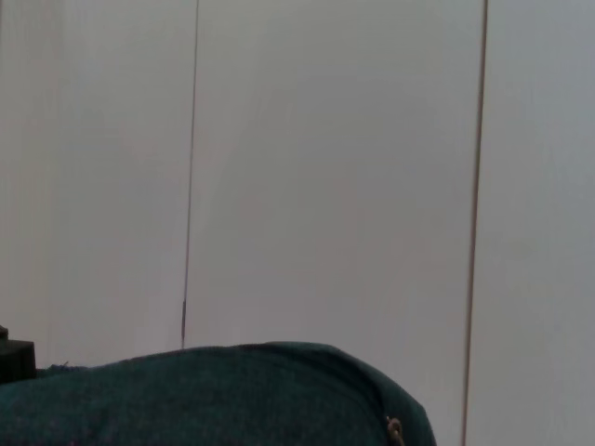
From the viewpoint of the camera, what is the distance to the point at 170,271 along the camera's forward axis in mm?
734

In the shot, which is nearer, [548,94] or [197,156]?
[548,94]

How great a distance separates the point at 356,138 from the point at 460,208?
0.414 feet

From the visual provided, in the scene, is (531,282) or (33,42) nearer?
(531,282)

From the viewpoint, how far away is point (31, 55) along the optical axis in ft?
3.614

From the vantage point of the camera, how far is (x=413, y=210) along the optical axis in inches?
19.91

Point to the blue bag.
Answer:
(215, 395)

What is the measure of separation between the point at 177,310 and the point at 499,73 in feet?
1.559

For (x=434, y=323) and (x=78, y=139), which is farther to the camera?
(x=78, y=139)

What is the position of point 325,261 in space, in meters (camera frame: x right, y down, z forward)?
(0.022, 0.037, 0.567)

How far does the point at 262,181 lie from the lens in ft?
2.054

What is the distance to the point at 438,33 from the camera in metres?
0.490

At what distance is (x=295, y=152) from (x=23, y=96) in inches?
30.51

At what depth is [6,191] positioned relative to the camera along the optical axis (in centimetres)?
117.0

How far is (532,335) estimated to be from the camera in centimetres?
44.1

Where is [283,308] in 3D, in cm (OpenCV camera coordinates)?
(-2.2, 9.0, 60.2)

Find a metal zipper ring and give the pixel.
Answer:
(395, 428)

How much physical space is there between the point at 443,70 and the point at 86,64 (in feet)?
2.112

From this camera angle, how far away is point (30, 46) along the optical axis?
1103 millimetres
